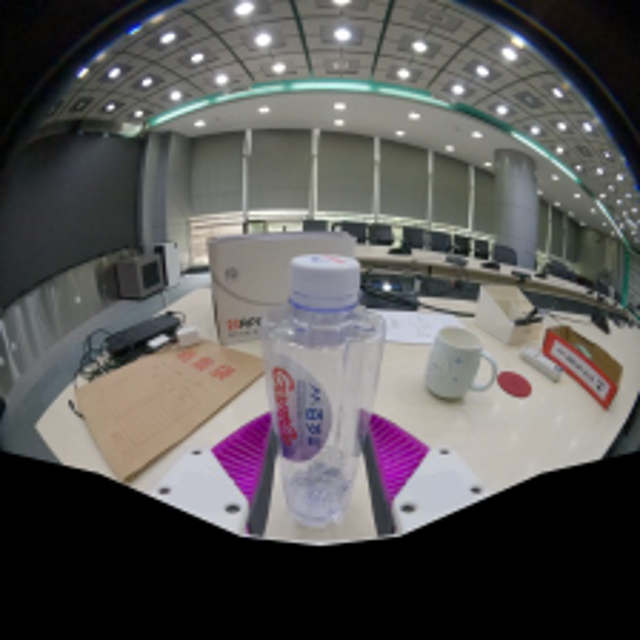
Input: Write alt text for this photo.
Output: Fisheye view of a gripper at a plastic bottle on a cluttered table in a large conference room.
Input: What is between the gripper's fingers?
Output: A clear plastic bottle with a pale cap is between the gripper's fingers.
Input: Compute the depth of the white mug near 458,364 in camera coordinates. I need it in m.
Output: 0.32
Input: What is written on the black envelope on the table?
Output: The envelope is brown, with red characters on it.
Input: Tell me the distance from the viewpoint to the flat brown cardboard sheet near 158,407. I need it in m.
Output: 0.30
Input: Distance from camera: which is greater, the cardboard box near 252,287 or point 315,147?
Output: point 315,147
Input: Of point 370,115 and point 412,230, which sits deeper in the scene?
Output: point 412,230
